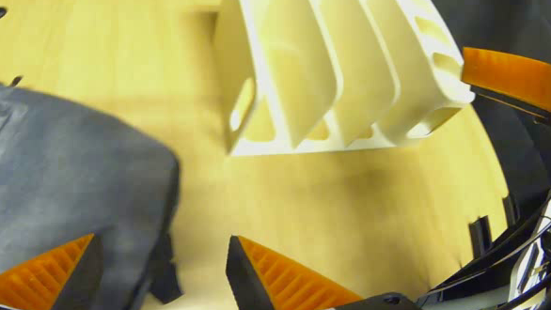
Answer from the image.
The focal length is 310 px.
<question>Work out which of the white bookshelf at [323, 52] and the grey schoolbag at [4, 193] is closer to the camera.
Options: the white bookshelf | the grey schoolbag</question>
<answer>the grey schoolbag</answer>
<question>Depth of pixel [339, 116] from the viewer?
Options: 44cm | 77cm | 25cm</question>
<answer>44cm</answer>
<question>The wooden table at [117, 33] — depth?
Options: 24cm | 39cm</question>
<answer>39cm</answer>
